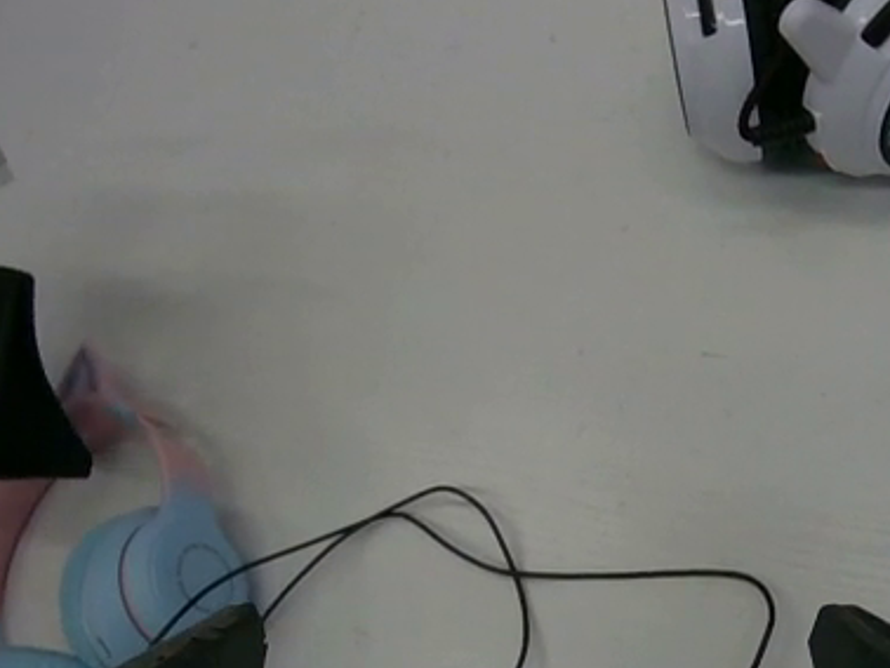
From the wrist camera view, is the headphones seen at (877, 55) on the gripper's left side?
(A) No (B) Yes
A
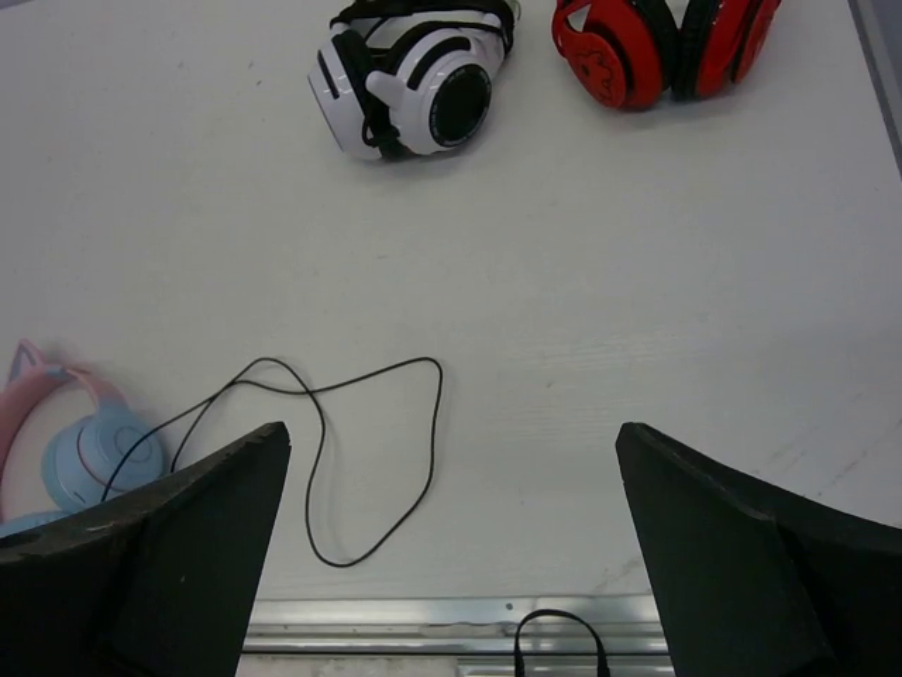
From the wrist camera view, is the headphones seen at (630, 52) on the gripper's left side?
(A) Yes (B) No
B
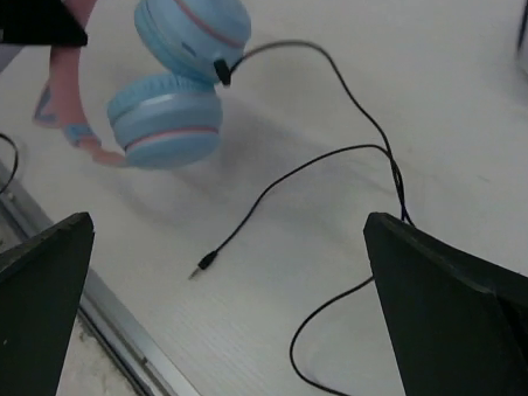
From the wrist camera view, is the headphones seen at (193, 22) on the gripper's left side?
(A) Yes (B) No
A
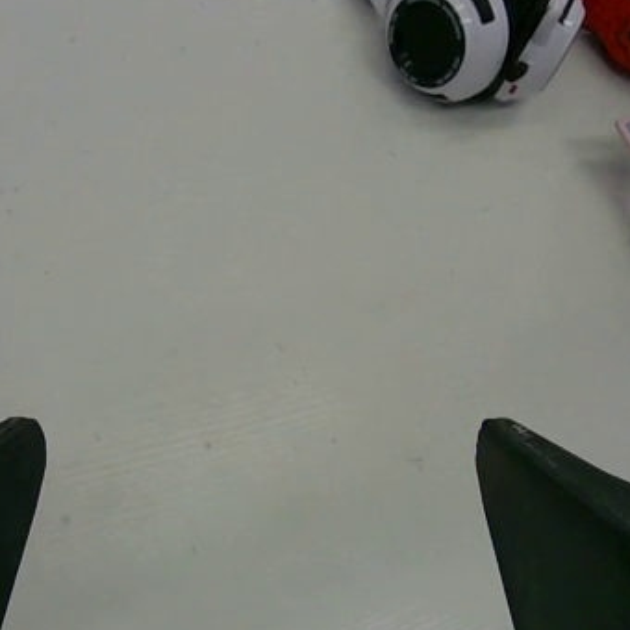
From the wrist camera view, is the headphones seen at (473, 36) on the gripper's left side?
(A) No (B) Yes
A
